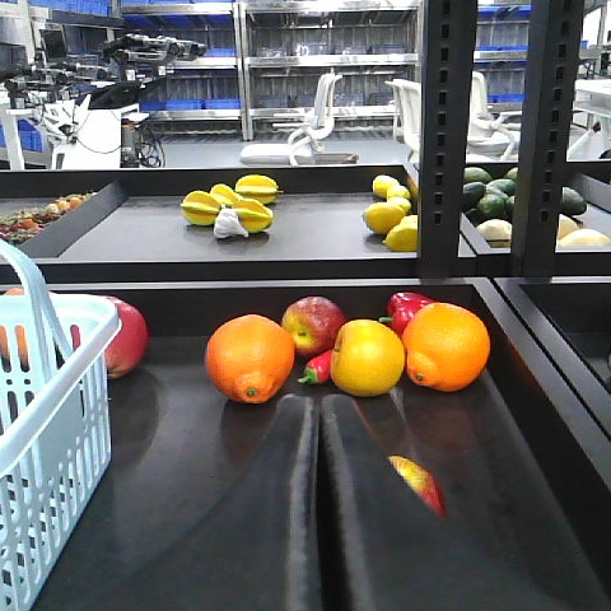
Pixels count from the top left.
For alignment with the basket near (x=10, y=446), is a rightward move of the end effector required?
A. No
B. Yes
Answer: A.
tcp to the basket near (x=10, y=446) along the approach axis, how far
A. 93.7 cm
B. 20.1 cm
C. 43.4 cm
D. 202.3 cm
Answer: B.
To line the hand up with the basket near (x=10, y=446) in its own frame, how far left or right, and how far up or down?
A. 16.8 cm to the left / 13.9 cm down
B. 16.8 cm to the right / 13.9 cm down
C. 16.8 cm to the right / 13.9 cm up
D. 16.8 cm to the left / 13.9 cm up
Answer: A.
